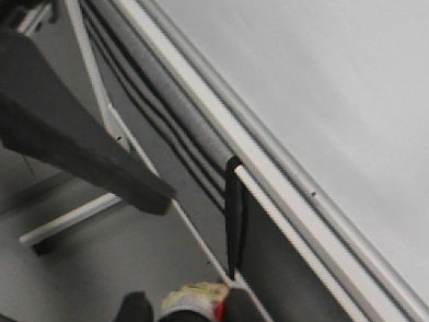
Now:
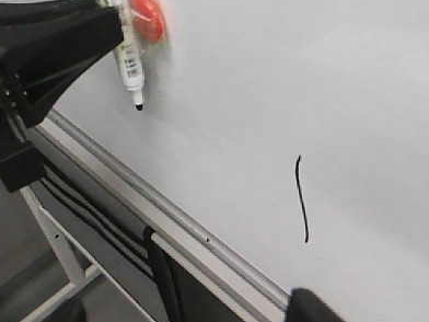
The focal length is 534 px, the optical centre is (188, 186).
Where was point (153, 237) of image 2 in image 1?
[238, 169]
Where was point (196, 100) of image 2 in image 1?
[375, 23]
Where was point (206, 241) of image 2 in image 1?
[310, 194]
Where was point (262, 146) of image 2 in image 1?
out of view
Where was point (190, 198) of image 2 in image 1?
[310, 142]
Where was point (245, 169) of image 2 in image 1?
[414, 127]
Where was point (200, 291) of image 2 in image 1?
[276, 239]
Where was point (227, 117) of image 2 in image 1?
[417, 55]
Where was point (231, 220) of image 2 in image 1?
[359, 180]
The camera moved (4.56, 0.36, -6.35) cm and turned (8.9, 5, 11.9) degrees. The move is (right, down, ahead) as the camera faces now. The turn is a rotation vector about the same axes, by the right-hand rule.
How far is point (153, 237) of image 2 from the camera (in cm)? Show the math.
Match in image 1: (238, 169)
Lens distortion: small
With the camera's turn undone = (238, 169) rotated by (-8.9, -5, -11.9) degrees = (196, 246)
Disparity in x = 196 - 153 = 43 px
Pixels from centre = 196 - 188 = 8 px
Depth = (focal length * move right - pixels from centre * move ahead) / disparity = (534 * 4.56 - 8 * (-6.35)) / 43 = (2435.04 - (-50.8)) / 43 = 2485.84 / 43 = 57.8 cm
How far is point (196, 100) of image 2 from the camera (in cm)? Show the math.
Match in image 1: (375, 23)
Lens distortion: small
With the camera's turn undone = (375, 23) rotated by (-8.9, -5, -11.9) degrees = (292, 85)
Disparity in x = 292 - 196 = 96 px
Pixels from centre = 292 - 188 = 104 px
Depth = (focal length * move right - pixels from centre * move ahead) / disparity = (534 * 4.56 - 104 * (-6.35)) / 96 = (2435.04 - (-660.4)) / 96 = 3095.44 / 96 = 32.2 cm
